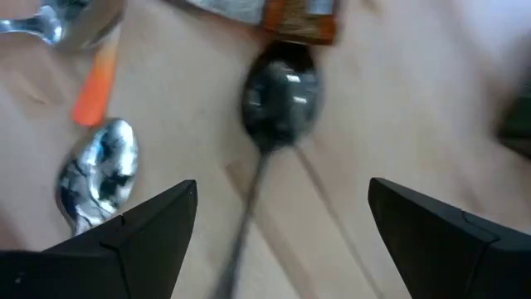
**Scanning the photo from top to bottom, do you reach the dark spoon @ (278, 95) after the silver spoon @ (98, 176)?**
no

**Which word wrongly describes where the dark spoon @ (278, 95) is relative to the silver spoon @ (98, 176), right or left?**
left

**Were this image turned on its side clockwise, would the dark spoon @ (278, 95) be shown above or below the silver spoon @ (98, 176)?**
below

